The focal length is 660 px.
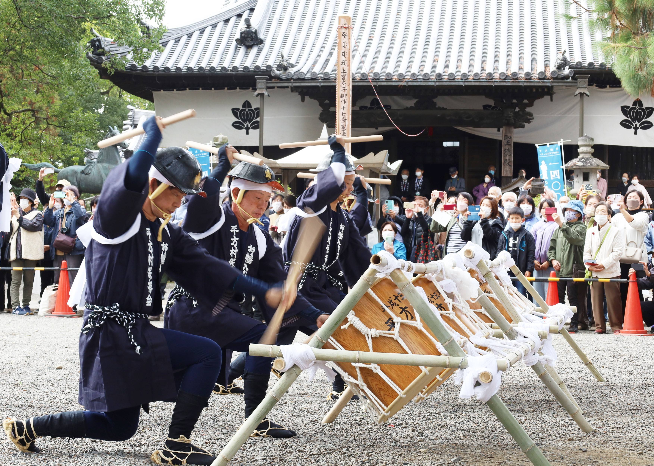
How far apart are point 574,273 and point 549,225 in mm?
676

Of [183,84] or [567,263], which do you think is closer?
[567,263]

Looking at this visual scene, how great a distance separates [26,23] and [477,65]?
8.93 m

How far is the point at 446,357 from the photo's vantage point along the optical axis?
2.63m

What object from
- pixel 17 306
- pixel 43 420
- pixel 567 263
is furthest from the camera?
pixel 17 306

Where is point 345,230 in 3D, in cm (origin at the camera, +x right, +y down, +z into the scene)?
(12, -2, 446)

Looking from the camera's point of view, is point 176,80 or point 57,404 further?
point 176,80

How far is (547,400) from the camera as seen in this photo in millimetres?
4438

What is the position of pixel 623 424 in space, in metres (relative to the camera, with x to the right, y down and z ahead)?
(1.73, 1.12, 3.86)

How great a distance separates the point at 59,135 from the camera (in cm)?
2077

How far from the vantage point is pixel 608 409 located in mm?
4207

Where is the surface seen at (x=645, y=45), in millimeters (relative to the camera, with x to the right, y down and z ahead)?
(2975, -1751, 6191)

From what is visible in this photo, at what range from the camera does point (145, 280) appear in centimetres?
296

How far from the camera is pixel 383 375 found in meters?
2.97

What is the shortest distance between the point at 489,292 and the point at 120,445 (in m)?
2.23

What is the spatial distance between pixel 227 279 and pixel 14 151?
1317cm

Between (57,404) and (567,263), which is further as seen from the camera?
(567,263)

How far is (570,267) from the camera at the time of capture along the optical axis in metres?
7.73

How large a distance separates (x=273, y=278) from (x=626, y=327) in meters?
5.14

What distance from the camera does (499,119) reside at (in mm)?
14164

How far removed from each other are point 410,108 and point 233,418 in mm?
11410

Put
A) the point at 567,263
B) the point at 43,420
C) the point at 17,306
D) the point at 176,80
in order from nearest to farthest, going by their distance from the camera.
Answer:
the point at 43,420
the point at 567,263
the point at 17,306
the point at 176,80

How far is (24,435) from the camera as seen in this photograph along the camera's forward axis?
3.17 metres
